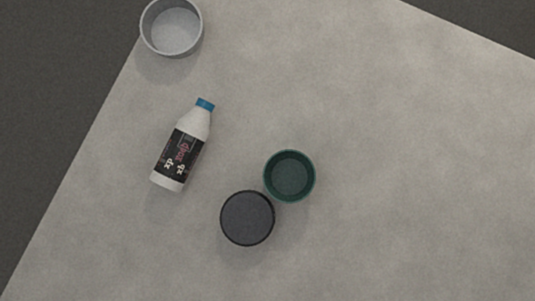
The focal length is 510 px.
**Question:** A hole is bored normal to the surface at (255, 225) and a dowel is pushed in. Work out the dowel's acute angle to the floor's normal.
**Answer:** 0°.

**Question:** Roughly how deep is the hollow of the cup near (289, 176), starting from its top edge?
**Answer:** 0.057 metres.

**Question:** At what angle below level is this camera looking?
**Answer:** 85°.

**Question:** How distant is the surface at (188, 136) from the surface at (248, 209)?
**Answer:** 0.144 metres.

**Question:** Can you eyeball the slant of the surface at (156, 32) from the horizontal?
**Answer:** 1°.

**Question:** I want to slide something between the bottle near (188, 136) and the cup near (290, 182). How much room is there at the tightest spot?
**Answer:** 0.105 metres.

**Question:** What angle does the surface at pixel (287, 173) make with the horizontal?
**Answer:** 0°.

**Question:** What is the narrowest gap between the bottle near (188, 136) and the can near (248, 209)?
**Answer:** 0.069 metres.

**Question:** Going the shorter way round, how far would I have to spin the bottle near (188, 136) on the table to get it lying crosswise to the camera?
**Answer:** 64°.

